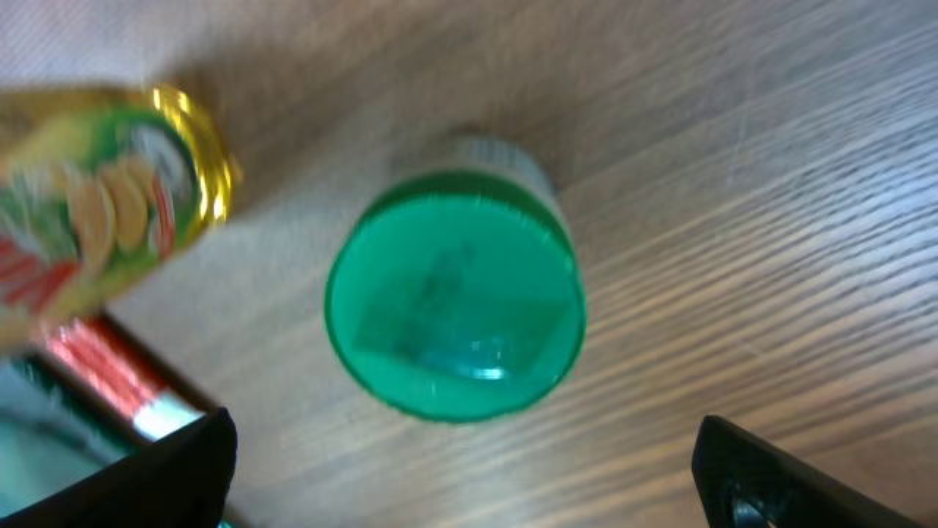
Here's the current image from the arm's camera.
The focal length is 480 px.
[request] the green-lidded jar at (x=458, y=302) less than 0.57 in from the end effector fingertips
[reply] No
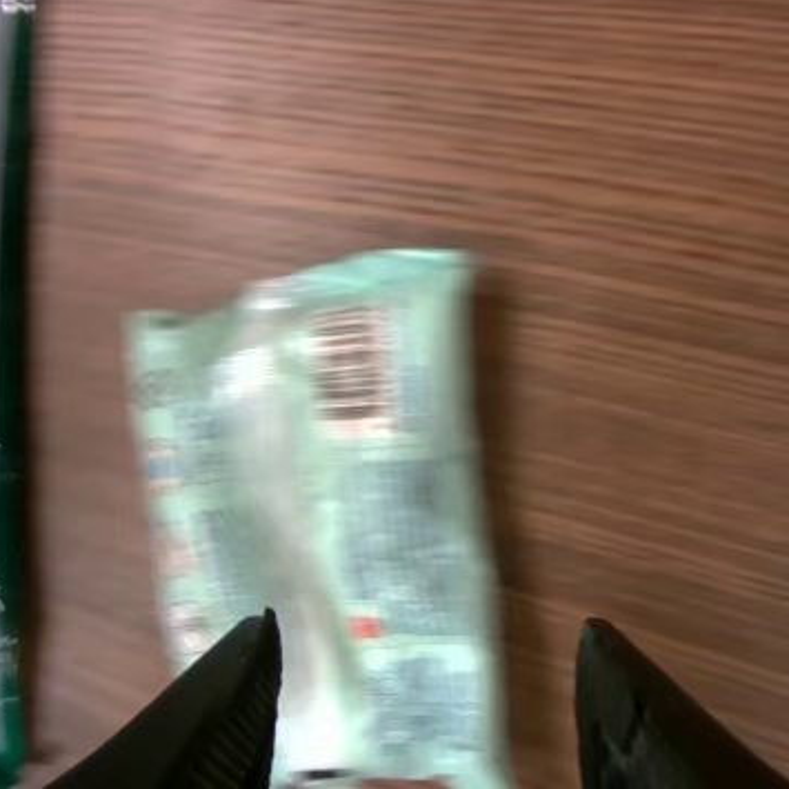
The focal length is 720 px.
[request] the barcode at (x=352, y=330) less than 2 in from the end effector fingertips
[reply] No
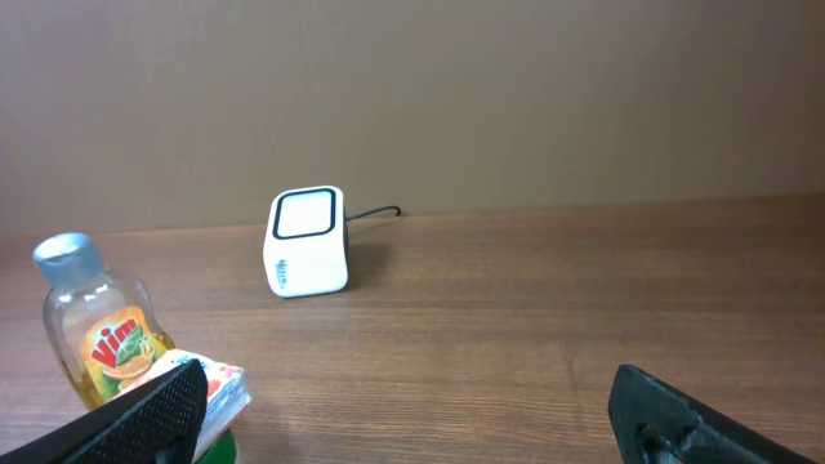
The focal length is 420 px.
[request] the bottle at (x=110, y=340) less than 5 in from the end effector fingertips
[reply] No
